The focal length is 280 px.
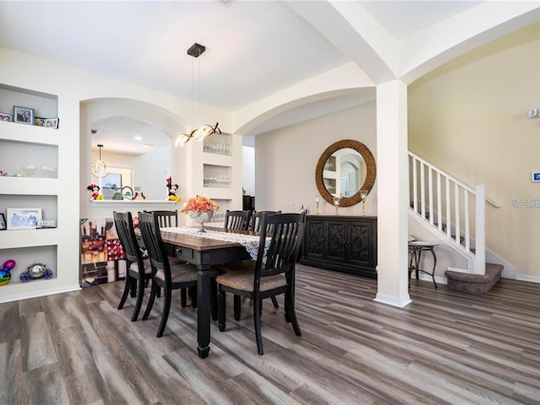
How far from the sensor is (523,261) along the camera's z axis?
3.88 meters

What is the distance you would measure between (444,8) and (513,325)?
2822 mm

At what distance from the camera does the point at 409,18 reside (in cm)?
262

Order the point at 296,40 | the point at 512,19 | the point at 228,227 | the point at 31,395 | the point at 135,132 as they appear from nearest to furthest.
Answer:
the point at 31,395 → the point at 512,19 → the point at 296,40 → the point at 228,227 → the point at 135,132

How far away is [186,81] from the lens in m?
3.91

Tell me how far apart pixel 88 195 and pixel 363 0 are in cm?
408

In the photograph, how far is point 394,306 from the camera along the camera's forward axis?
2.90m

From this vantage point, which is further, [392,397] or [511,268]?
[511,268]

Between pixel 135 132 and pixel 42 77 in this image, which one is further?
pixel 135 132

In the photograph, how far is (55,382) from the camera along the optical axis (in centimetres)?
161

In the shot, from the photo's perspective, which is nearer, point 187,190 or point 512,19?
point 512,19

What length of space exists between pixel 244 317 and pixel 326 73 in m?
3.11

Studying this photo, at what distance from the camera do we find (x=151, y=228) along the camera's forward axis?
219 cm

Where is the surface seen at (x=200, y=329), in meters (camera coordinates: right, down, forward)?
(-0.49, 0.88, 1.92)

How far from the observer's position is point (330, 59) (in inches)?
131

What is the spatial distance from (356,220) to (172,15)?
11.2 feet

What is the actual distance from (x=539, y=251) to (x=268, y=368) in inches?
161

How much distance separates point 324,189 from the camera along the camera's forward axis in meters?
5.31

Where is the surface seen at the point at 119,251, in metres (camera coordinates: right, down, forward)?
(-2.16, 0.70, 3.89)

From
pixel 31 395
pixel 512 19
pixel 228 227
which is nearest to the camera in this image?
pixel 31 395

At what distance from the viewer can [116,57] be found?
3.27 metres

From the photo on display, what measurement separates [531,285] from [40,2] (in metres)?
6.15

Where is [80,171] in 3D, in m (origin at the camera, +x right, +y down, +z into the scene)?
(-2.65, -0.43, 3.79)
